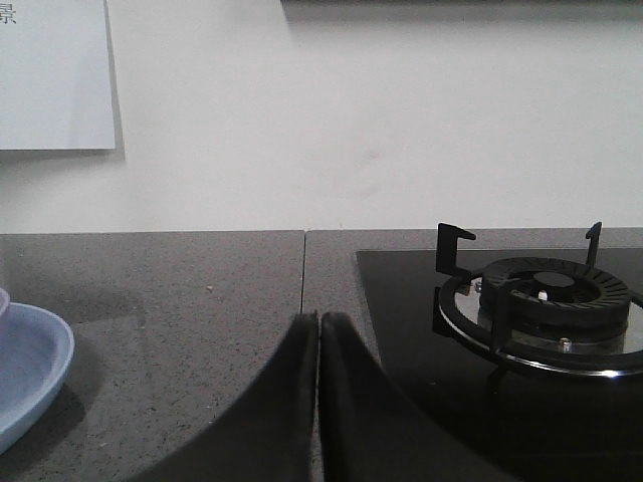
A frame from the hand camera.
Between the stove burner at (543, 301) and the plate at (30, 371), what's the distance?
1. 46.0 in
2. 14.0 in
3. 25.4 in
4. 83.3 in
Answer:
2
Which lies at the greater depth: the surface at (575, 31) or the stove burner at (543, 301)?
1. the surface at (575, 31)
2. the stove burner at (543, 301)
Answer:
1
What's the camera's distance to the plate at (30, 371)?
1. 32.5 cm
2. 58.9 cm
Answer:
1
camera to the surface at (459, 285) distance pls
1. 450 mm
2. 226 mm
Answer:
1
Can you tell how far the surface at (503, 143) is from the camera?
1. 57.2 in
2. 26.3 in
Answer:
2
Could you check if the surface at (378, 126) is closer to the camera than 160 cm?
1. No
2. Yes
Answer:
2
